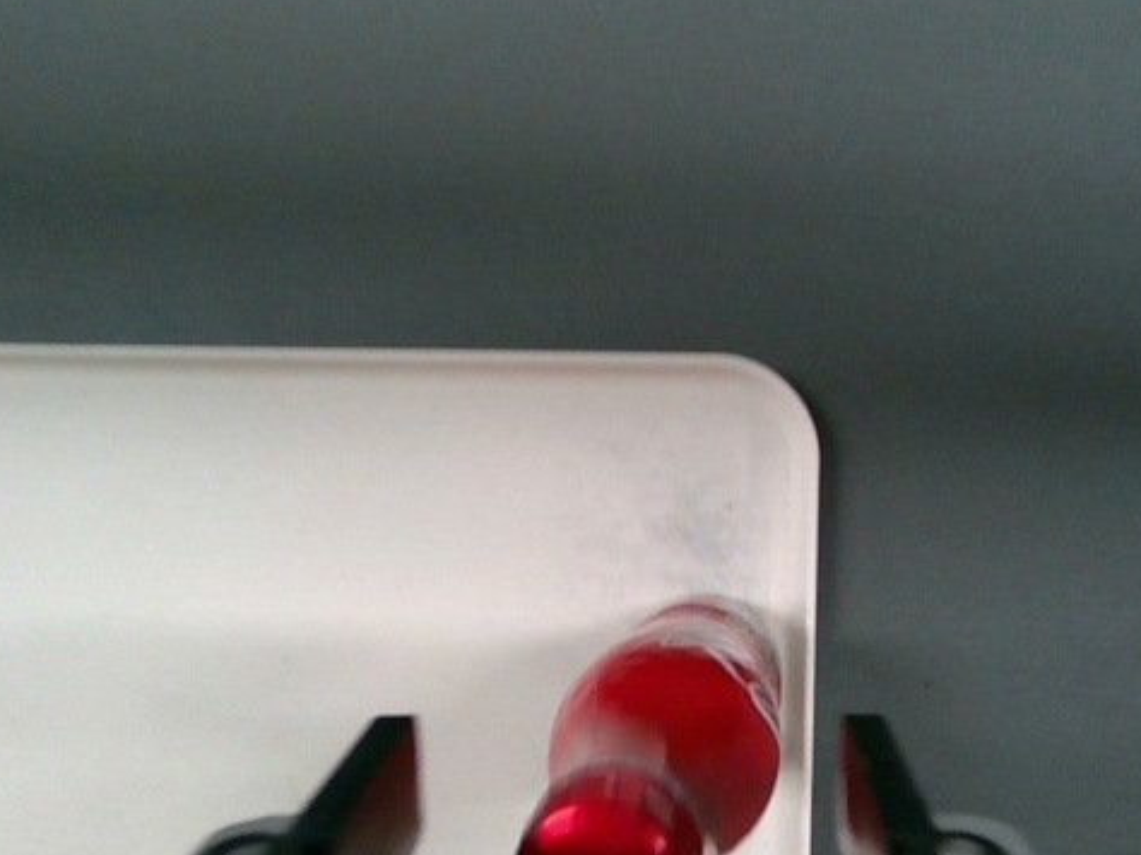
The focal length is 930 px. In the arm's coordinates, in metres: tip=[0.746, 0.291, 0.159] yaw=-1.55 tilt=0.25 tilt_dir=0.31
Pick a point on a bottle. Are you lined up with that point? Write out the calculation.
Bottle: pixel (653, 774)
Going straight down, the gripper lands at: (648, 700)
Error right in the picture: about 0.005 m
Error up in the picture: about -0.008 m
Picture right, in the arm's axes = (cos(yaw), sin(yaw)) = (cos(-1.55), sin(-1.55)) = (0.021, -1.000)
Picture up, in the arm's axes = (-sin(yaw), cos(yaw)) = (1.000, 0.021)
Move = error right * picture right + error up * picture up = 0.005 * (0.021, -1.000) + (-0.008) * (1.000, 0.021) = (-0.008, -0.005) m
New position = tip + move = (0.746, 0.291) + (-0.008, -0.005) = (0.738, 0.286) m
Distance to move = sqrt((-0.008)^2 + (-0.005)^2) = 0.009 m
Lined up (within 0.02 m)? 0.009 < 0.02, so yes
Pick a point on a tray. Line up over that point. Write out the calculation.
Tray: pixel (258, 579)
Going straight down, the gripper lands at: (648, 700)
Error right in the picture: about -0.152 m
Error up in the picture: about 0.023 m
Picture right, in the arm's axes = (cos(yaw), sin(yaw)) = (cos(-1.55), sin(-1.55)) = (0.021, -1.000)
Picture up, in the arm's axes = (-sin(yaw), cos(yaw)) = (1.000, 0.021)
Move = error right * picture right + error up * picture up = -0.152 * (0.021, -1.000) + 0.023 * (1.000, 0.021) = (0.020, 0.152) m
New position = tip + move = (0.746, 0.291) + (0.020, 0.152) = (0.766, 0.443) m
Distance to move = sqrt(0.020^2 + 0.152^2) = 0.153 m
Lined up to begin with (within 0.02 m)? 0.153 >= 0.02, so no
